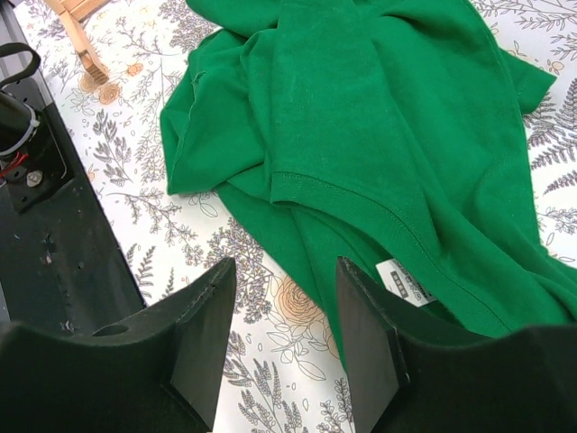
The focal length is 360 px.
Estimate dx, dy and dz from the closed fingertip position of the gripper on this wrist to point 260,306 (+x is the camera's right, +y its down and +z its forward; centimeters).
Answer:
(-1.9, 4.3, 10.8)

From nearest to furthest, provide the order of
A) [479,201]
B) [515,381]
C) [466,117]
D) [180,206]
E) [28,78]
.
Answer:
[515,381]
[479,201]
[466,117]
[180,206]
[28,78]

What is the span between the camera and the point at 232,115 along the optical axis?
0.889 ft

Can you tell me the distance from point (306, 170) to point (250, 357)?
0.135 m

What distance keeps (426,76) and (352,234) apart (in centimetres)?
13.2

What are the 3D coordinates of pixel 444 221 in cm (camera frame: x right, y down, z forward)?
(9.0, 0.1, 20.3)

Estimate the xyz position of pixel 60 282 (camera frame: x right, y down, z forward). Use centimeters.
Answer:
(-20.6, 5.6, 31.7)

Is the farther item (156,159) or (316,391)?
(156,159)

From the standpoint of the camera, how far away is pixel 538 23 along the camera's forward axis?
10.80 inches

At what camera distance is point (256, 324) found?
0.832 ft

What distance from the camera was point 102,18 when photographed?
44.7cm

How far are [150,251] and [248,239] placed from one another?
90 millimetres

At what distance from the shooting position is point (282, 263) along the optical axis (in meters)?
0.255

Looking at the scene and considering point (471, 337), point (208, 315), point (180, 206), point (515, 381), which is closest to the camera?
point (515, 381)

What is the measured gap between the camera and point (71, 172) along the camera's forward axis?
1.198 feet

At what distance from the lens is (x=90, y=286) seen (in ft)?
1.005

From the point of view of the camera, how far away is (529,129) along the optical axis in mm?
248

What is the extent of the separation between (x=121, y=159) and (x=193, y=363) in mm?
315

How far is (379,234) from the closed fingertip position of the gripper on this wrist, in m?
0.082

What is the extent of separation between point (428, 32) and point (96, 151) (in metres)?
0.326

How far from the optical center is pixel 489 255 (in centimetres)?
18.2

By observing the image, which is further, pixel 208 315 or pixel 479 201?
pixel 479 201

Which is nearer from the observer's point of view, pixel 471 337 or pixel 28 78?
pixel 471 337

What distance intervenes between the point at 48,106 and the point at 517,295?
0.495 m

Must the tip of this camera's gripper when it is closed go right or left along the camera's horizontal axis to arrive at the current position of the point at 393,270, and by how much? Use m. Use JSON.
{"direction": "right", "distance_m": 0.061}

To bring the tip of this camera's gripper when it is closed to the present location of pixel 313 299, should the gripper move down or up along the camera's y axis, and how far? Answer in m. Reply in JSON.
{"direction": "down", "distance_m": 0.034}

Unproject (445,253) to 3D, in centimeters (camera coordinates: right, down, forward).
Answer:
(9.1, 1.9, 20.5)
